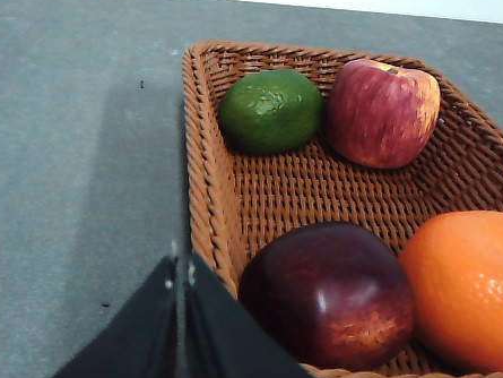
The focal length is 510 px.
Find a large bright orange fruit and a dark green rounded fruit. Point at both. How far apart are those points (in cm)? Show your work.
Large bright orange fruit: pixel (471, 289), depth: about 20.6 cm
Dark green rounded fruit: pixel (270, 110), depth: about 33.4 cm
Difference in the image plane: about 9.9 cm
Depth difference = 33.4 - 20.6 = 12.8 cm
Total distance = sqrt(difference in the image plane^2 + depth difference^2) = sqrt(9.9^2 + 12.8^2) = 16.2 cm
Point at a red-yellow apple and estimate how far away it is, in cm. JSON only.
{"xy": [383, 112], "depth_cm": 32.7}
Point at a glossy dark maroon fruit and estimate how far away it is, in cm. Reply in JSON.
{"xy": [329, 293], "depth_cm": 19.1}
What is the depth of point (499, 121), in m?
0.479
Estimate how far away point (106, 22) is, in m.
0.601
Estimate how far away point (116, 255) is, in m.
0.288
